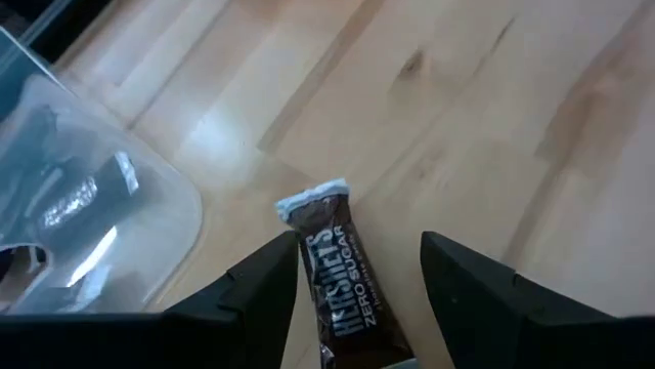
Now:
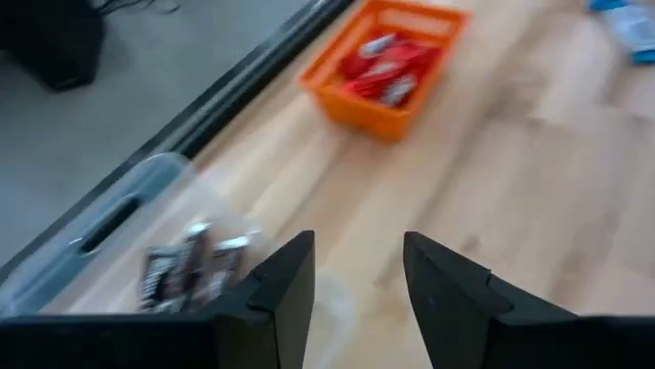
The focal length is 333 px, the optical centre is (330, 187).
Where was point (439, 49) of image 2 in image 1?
out of view
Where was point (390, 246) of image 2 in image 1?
[285, 93]
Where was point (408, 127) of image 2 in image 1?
out of view
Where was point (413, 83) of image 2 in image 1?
out of view
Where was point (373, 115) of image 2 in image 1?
out of view
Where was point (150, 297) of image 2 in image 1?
out of view
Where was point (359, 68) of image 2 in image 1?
out of view
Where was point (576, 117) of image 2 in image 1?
out of view
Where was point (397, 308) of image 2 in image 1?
[281, 178]
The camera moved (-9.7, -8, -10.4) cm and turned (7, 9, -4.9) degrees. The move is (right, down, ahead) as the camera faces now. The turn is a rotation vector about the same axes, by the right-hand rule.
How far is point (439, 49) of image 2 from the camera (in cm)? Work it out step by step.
In image 1: out of view, so can't triangulate
Depth by eye ~ 33.3 cm
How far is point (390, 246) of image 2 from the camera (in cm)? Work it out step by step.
In image 1: (285, 93)
Lens distortion: small
Without the rotation = (285, 93) rotated by (-7, -9, 4.9) degrees = (239, 128)
Shift in x = 239 - 390 = -151 px
Pixels from centre = 239 - 330 = -91 px
Depth = (focal length * move right - pixels from centre * move ahead) / shift = (333 * (-9.7) - (-91) * (-10.4)) / (-151) = (-3230.1 - 946.4) / (-151) = -4176.5 / (-151) = 27.7 cm
